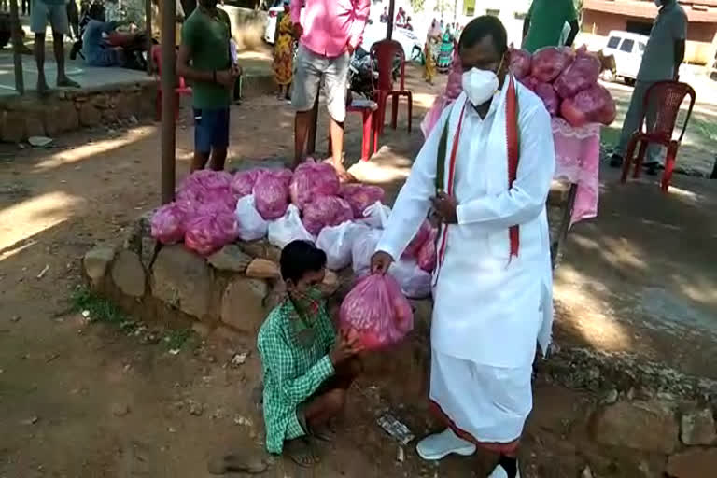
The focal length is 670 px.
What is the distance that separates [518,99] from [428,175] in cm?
44

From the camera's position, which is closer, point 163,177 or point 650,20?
point 163,177

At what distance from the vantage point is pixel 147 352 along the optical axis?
350cm

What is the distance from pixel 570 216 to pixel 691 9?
82.4 feet

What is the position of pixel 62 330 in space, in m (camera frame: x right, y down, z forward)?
(-1.61, 0.50, 3.66)

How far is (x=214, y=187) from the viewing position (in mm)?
3840

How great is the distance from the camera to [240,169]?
4.84 metres

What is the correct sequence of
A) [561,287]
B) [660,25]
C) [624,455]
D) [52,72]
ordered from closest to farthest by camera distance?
[624,455] < [561,287] < [660,25] < [52,72]

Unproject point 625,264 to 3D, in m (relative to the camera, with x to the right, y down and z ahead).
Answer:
(1.51, 0.15, 3.80)

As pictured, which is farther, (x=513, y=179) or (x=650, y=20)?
(x=650, y=20)

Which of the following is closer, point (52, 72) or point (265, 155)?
point (265, 155)

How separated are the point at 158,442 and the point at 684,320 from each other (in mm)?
2469

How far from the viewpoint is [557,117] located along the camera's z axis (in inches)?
141

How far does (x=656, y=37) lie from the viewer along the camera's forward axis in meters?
5.94

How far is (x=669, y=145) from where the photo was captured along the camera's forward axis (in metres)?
5.44

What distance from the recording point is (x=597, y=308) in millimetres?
3223

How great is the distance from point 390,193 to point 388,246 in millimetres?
2026

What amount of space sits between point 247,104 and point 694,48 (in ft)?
73.1

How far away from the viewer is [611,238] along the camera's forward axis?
4.20 meters

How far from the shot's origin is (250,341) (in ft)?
11.4

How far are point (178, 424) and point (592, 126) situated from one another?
8.27ft

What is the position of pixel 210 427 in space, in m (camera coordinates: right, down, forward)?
(-0.65, 0.83, 2.97)

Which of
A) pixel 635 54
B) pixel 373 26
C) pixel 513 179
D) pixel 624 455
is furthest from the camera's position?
pixel 635 54
